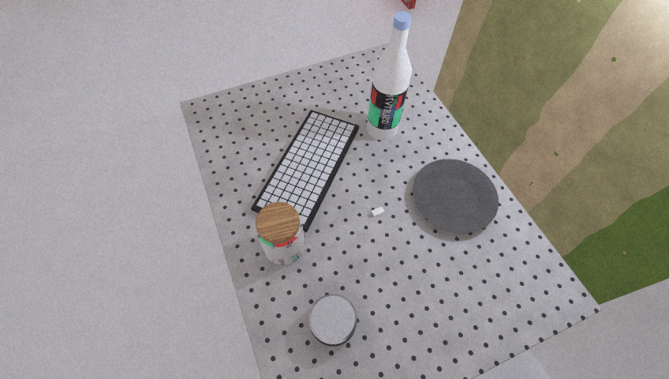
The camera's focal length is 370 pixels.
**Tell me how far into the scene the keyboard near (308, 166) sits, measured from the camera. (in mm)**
roughly 829 millimeters

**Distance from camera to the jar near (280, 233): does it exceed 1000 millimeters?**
nope

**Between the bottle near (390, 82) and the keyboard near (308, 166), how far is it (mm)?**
roughly 252 millimeters

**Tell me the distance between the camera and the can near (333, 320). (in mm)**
roughly 644 millimeters

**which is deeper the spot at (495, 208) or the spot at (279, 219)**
the spot at (495, 208)

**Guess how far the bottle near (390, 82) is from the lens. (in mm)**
roughly 731 millimeters

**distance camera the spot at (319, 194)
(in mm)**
roughly 793 millimeters

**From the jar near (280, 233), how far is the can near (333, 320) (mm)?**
roughly 178 millimeters

